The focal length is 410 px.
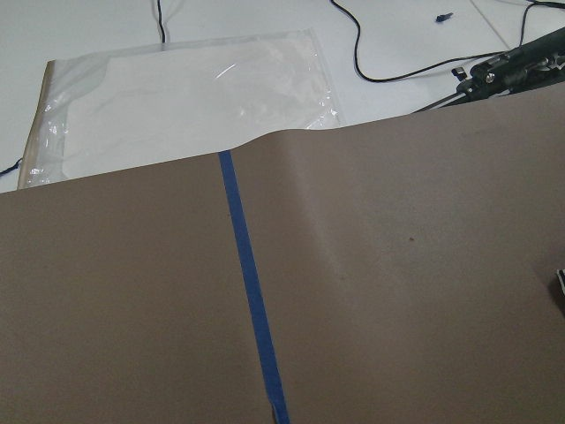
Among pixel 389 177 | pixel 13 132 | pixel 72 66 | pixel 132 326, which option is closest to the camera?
pixel 132 326

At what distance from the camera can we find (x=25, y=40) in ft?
1.926

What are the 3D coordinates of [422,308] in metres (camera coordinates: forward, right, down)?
(0.275, 0.093, 0.063)

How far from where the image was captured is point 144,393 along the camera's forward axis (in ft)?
0.829

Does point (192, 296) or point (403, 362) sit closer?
point (403, 362)

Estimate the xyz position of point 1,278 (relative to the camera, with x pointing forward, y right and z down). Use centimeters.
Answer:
(29.3, -20.2, 4.6)

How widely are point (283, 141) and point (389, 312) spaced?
0.161 meters

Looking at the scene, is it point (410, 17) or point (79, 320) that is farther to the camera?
point (410, 17)

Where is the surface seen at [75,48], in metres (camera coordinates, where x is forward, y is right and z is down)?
(0.574, -0.291, -0.233)

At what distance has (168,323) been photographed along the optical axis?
0.274 m

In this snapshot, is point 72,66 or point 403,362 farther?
point 72,66

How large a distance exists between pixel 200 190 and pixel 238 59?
0.297 meters

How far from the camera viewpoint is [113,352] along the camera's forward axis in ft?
0.872

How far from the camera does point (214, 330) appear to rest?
10.68 inches

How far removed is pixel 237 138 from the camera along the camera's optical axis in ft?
1.594

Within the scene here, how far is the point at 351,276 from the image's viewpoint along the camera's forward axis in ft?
0.944

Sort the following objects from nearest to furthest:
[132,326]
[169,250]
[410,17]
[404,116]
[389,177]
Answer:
[132,326]
[169,250]
[389,177]
[404,116]
[410,17]

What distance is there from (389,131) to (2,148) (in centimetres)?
44.6

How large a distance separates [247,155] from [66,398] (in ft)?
0.697

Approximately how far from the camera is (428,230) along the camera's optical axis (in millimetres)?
305

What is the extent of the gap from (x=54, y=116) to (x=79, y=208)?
253mm

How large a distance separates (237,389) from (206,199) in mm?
142

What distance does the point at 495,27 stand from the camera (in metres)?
0.584
